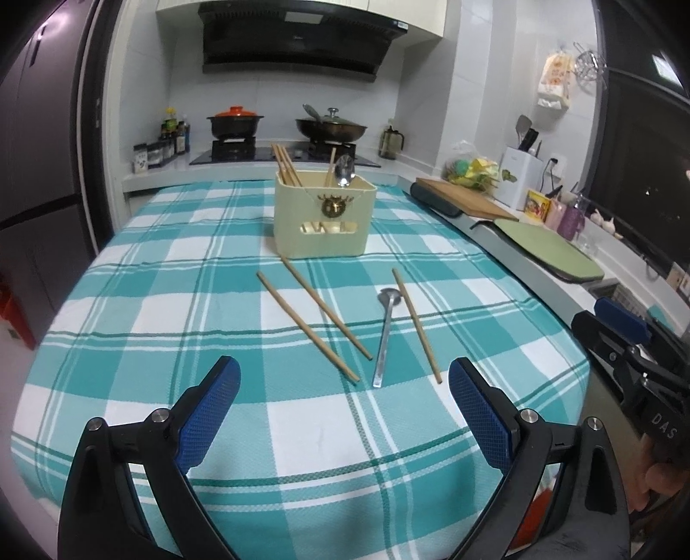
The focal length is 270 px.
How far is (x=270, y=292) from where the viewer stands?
358mm

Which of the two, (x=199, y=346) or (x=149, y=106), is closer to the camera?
(x=199, y=346)

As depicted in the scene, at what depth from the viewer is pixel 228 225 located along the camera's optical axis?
1.703 feet

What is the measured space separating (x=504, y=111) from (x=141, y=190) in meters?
1.45

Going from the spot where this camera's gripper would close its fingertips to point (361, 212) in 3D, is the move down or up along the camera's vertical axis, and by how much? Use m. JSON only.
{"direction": "up", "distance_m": 0.155}

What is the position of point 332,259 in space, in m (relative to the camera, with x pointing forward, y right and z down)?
(0.455, -0.017, -0.044)

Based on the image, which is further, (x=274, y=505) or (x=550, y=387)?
(x=550, y=387)

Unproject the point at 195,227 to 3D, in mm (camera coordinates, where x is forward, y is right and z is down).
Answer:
(493, -312, -123)

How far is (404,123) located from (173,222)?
4.112 feet

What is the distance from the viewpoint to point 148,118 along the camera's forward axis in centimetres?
72.9

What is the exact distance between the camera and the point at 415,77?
3.397 feet

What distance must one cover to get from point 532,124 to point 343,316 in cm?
123.5

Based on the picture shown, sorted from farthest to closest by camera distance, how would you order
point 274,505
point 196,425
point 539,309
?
point 539,309 > point 274,505 > point 196,425

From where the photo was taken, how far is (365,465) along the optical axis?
0.597 feet

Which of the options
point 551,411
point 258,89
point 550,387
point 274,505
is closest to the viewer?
point 274,505

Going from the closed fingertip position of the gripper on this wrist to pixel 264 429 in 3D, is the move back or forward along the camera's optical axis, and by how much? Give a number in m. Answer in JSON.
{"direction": "forward", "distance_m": 0.068}

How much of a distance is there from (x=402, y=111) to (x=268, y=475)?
158.1cm

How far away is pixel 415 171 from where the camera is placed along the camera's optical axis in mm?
1098

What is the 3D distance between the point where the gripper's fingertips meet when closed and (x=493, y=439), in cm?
8.3

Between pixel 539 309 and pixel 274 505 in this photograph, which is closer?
pixel 274 505

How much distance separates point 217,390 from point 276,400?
15.3 centimetres

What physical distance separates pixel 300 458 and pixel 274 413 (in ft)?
0.16

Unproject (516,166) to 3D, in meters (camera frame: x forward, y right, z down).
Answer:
(0.818, 0.693, -0.474)

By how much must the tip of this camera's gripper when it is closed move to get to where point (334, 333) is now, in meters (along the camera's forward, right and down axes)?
(0.182, -0.010, 0.022)

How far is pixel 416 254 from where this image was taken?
1.702 ft

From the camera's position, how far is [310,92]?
1121 mm

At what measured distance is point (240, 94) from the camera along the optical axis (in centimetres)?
102.4
